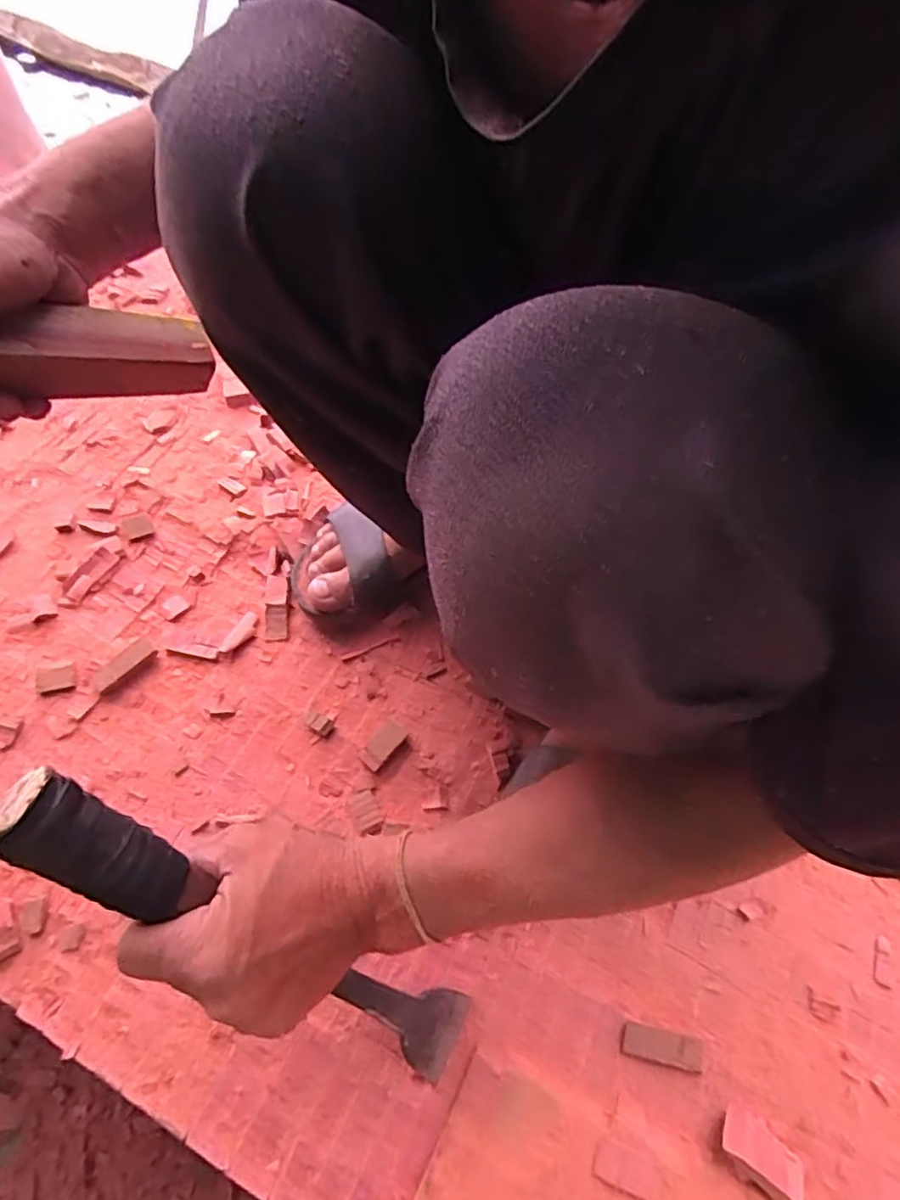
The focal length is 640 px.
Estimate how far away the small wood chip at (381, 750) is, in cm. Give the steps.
Edge pixels: (401, 726), (365, 765)
Actual span ≈ 4.4 cm
Span in pixels = √((401 - 365)² + (765 - 726)²) = 53 px
Depth = focal length × actual span / span in pixels = 640 × 4.4 / 53 = 53.1 cm
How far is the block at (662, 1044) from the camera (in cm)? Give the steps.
Edge pixels: (620, 1036), (704, 1058)
Actual span ≈ 5.6 cm
Span in pixels = √((704 - 620)² + (1058 - 1036)²) = 87 px
Depth = focal length × actual span / span in pixels = 640 × 5.6 / 87 = 41.2 cm
